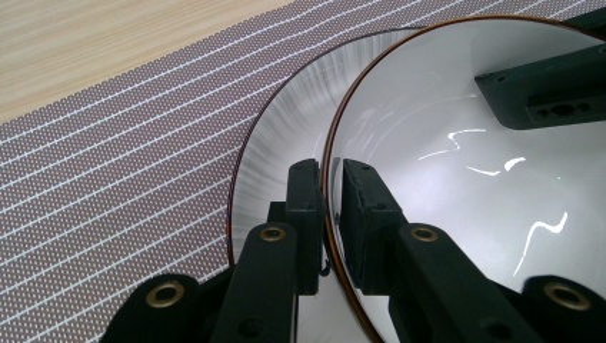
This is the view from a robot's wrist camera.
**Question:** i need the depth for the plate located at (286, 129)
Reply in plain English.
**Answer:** It's about 0.143 metres away.

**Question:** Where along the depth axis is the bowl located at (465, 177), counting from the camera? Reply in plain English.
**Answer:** Estimated at 0.139 metres.

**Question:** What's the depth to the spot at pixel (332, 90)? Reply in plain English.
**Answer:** Depth: 0.154 metres.

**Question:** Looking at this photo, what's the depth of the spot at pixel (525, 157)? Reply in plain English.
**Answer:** 0.137 metres, roughly.

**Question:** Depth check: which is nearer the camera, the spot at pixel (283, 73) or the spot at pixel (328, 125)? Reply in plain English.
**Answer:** The spot at pixel (328, 125) is the nearer one.

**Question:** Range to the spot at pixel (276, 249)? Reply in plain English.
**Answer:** 0.064 metres.

